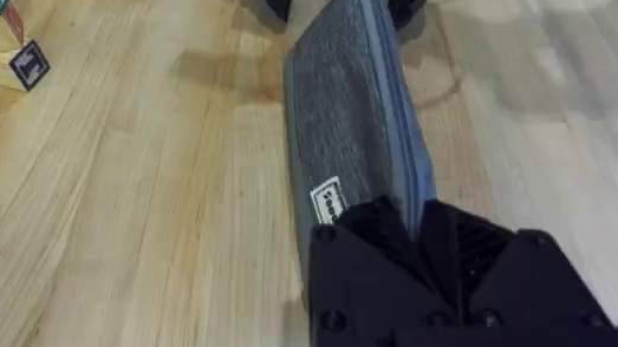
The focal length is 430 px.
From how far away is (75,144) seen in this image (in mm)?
300

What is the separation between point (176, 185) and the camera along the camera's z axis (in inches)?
11.26

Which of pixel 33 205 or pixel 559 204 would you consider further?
pixel 559 204

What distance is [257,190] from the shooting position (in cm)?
28.7

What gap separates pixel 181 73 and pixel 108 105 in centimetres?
6.1

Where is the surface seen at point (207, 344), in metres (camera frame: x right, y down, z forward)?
(-0.055, 0.092, 0.232)

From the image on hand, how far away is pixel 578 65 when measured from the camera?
37.3 centimetres

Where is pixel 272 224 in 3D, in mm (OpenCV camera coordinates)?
(-23, 33, 273)

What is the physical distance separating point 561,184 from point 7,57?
40.2 centimetres

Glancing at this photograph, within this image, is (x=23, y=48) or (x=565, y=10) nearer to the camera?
(x=23, y=48)

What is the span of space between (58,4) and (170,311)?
0.312 m

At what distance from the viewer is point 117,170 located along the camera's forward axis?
290mm

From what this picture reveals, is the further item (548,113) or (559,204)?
(548,113)

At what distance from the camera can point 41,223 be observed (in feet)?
0.871

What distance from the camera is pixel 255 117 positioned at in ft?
1.059

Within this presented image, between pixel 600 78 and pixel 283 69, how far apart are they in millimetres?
266

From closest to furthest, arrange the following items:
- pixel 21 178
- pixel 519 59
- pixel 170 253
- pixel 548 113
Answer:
pixel 170 253 → pixel 21 178 → pixel 548 113 → pixel 519 59

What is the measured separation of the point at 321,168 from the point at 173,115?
0.476 feet

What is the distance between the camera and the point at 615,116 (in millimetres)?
342

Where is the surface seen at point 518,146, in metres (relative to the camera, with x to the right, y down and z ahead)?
(0.154, -0.019, 0.319)

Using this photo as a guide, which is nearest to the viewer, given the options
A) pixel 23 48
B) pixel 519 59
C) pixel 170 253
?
pixel 170 253

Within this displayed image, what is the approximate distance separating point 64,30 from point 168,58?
0.099 metres

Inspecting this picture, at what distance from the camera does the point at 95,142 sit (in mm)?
302
